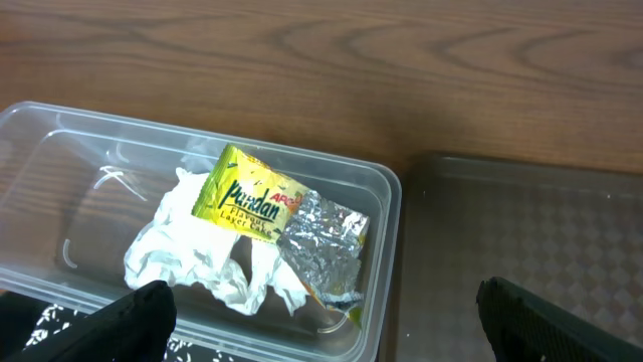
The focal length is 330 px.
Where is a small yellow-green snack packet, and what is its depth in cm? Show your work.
Position in the image: (248, 200)
Endpoints: (207, 177), (285, 221)
Apparent span = sqrt((285 - 207)^2 + (221 - 177)^2) = 90 px
Real span ≈ 6.4 cm
Depth = focal length * real span / apparent span = 330 * 6.4 / 90 = 23.5 cm
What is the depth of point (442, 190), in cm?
31.2
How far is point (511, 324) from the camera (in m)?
0.081
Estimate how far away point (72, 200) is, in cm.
33.6
